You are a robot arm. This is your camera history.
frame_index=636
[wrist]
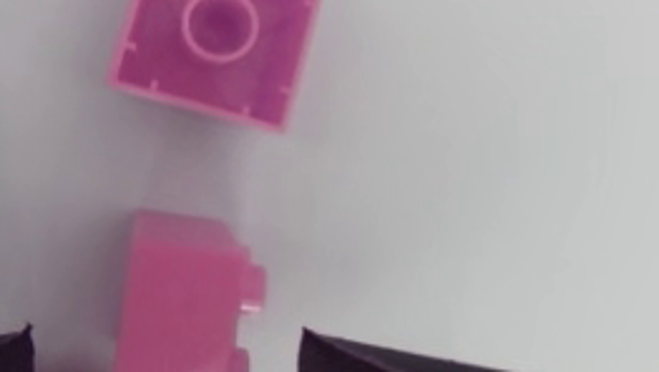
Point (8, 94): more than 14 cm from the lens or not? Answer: no
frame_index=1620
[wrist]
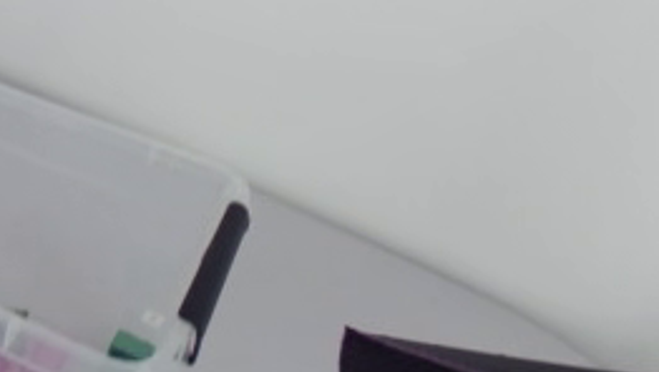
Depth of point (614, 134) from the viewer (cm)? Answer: 60.3 cm
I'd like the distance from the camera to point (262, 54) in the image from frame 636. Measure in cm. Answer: 10.0 cm
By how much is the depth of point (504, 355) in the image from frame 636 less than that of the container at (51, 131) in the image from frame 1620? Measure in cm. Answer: 20.5 cm
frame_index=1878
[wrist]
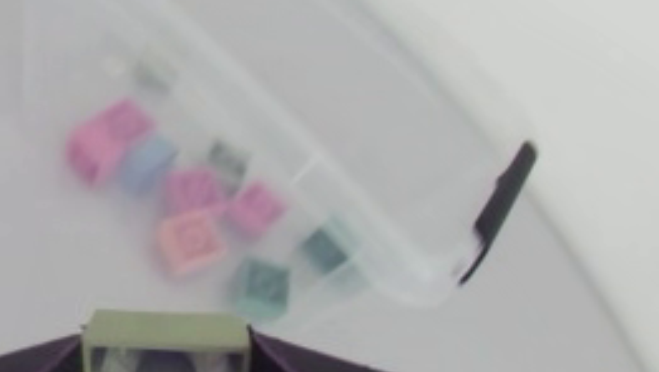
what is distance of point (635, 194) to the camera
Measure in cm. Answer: 58.7 cm
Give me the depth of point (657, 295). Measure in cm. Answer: 59.9 cm
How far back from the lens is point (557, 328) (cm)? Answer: 55.0 cm
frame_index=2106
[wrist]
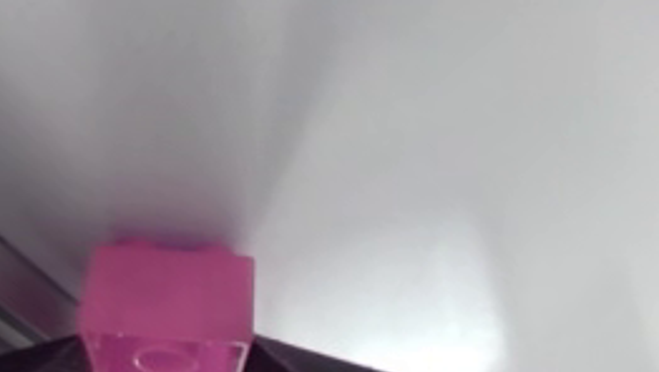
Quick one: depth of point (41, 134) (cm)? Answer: 8.8 cm
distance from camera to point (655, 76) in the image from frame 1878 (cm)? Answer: 53.1 cm
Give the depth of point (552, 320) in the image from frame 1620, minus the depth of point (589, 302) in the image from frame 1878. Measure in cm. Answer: 10.6 cm
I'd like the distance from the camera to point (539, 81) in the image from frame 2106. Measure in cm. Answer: 8.9 cm
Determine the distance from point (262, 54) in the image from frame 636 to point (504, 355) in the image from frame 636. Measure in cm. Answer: 10.1 cm
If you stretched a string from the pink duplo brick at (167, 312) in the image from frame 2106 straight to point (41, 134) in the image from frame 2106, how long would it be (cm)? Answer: 3.8 cm
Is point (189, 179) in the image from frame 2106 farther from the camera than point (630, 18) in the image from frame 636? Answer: no
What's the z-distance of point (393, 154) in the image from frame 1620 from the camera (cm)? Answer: 66.5 cm
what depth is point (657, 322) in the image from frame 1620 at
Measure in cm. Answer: 69.3 cm
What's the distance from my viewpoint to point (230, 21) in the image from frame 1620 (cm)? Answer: 62.8 cm
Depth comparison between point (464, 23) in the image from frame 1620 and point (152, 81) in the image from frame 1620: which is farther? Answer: point (152, 81) in the image from frame 1620
